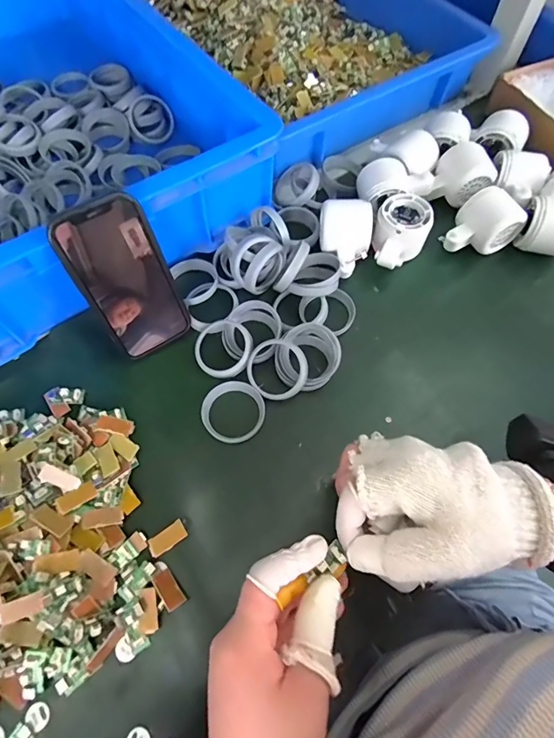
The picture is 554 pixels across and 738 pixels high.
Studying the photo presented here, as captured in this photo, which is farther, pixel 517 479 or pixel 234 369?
pixel 234 369

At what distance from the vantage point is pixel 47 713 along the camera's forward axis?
0.996 feet

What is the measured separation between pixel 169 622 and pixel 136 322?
0.860 feet

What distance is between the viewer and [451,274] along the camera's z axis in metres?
0.48

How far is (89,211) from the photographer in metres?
0.33

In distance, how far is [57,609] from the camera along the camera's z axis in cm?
31.2

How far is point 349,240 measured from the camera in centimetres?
45.4

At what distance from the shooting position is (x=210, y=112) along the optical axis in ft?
1.55

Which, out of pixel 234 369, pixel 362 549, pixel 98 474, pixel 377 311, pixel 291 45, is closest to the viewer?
pixel 362 549

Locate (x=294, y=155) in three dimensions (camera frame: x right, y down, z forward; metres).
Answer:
(0.022, -0.266, 0.517)

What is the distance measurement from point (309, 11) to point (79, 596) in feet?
2.82

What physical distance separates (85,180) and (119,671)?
0.51 m

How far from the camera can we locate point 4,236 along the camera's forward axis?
1.593 feet

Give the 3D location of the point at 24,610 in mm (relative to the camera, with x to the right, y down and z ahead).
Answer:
(-189, 181, 310)

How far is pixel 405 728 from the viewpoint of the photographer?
0.28m

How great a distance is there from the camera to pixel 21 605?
310 millimetres

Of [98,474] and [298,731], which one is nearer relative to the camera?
[298,731]

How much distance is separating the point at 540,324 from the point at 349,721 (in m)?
0.43

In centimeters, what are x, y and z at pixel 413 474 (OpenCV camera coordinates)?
(8.3, 6.5, 25.4)

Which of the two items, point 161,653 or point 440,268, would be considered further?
point 440,268

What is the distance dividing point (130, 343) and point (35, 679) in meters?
0.28

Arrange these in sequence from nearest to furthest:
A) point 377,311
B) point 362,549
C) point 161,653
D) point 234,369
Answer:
1. point 362,549
2. point 161,653
3. point 234,369
4. point 377,311

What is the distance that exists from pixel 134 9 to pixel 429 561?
65.9 cm
